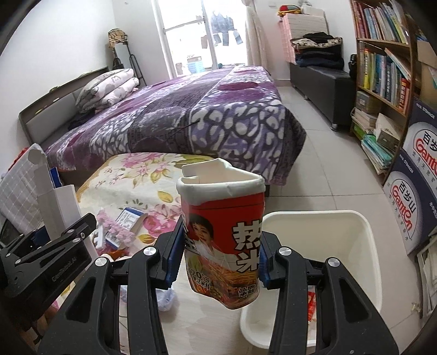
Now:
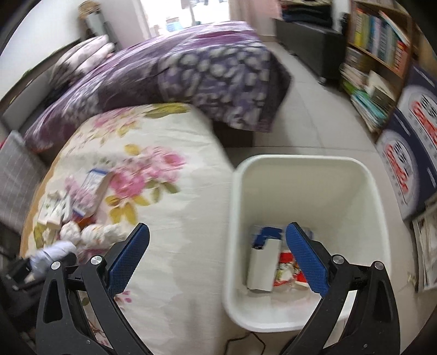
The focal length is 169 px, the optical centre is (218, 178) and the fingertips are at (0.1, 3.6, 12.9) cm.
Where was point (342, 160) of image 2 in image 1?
[344, 213]
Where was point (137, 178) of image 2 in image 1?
[170, 223]
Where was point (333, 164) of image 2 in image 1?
[336, 217]
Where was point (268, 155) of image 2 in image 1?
[281, 212]
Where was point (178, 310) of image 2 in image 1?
[201, 330]
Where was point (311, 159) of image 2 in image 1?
[317, 214]
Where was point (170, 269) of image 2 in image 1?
[198, 299]
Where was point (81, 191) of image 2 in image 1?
[116, 226]
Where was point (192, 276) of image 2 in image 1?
[216, 304]
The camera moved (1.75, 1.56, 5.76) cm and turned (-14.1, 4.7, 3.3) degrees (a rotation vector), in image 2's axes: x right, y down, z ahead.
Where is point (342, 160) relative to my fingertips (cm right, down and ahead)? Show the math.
In image 1: (344, 213)
Lens distortion: too large to triangulate
Depth by eye ≈ 20.6 cm
Right of the camera ≈ 19.0 cm
Down from the camera ≈ -2.7 cm
From the fingertips = (right, down, depth) - fingertips = (19.0, -2.7, 20.6) - (0.1, 3.6, 12.9) = (18.9, -6.3, 7.7) cm
Is that point where the fingertips would close? no
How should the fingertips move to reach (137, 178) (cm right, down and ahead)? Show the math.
In image 1: (170, 223)
Lens distortion: too large to triangulate
Depth by eye ≈ 24.9 cm
Right of the camera ≈ -13.0 cm
Down from the camera ≈ 0.0 cm
From the fingertips = (right, down, depth) - fingertips = (-13.0, 0.0, 24.9) - (0.1, 3.6, 12.9) = (-13.1, -3.6, 12.0) cm
Is that point where the fingertips would close? no
